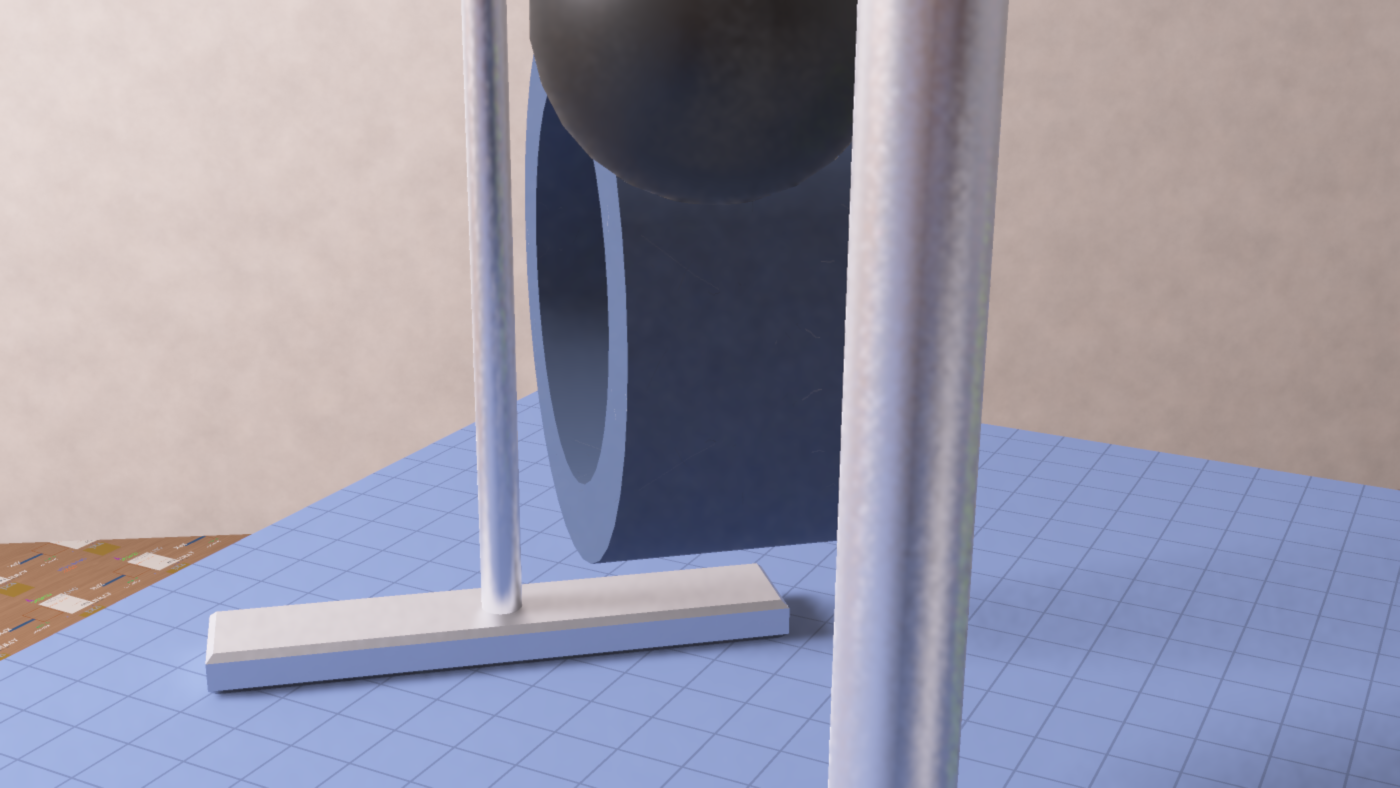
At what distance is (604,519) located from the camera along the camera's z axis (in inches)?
11.44

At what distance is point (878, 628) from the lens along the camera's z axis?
136 millimetres

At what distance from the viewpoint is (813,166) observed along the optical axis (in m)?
0.187

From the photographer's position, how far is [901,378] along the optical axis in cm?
12.9

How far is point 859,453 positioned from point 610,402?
14.8 cm

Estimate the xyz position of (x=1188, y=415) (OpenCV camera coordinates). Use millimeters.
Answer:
(816, 36, 2766)

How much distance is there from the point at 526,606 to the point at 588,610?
0.058 ft

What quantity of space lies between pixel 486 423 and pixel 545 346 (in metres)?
0.104

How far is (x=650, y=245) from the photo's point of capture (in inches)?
10.24

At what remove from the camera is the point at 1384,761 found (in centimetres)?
41.4

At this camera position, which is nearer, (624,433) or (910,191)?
(910,191)

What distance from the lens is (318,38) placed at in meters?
2.406

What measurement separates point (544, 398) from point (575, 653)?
0.433 feet

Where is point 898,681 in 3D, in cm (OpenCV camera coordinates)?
(1.6, 2.4, 13.7)

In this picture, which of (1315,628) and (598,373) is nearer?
(598,373)

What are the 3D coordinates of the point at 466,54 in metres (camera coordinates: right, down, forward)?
(-0.059, -0.085, 0.416)

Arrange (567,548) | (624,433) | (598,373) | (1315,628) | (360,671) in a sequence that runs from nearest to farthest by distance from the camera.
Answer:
(624,433)
(598,373)
(360,671)
(1315,628)
(567,548)

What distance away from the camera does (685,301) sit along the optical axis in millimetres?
262

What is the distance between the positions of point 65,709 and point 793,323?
0.860ft

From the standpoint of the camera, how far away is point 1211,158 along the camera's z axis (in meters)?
2.632

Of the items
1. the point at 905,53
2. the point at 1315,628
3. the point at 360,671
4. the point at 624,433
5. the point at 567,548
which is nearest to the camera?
the point at 905,53
